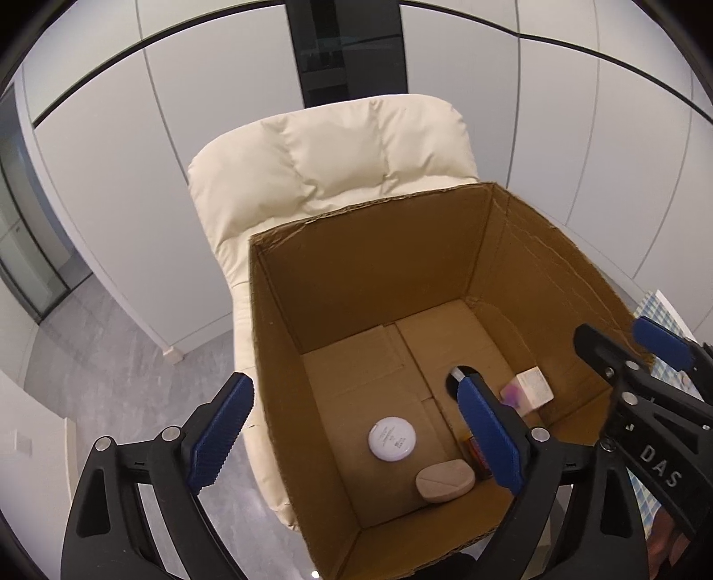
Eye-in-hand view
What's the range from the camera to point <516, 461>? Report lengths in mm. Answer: Somewhere near 58 mm.
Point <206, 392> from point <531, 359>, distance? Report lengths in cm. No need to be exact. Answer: Around 96 cm, point to point.
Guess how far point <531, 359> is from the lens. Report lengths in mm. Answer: About 313 mm from the camera.
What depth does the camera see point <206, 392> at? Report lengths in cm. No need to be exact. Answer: 83 cm or so.
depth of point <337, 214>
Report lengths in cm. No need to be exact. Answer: 25 cm from the camera.
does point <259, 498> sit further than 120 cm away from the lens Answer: No.
